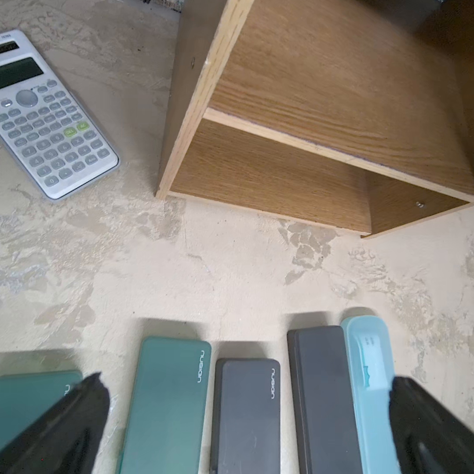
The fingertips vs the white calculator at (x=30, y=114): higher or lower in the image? The fingertips are lower in the image.
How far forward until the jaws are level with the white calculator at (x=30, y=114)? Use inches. The gripper's remaining advance to be level with the white calculator at (x=30, y=114) is 9.6 inches.
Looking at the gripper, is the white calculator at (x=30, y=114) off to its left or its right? From the hand's current position, the white calculator at (x=30, y=114) is to the left.
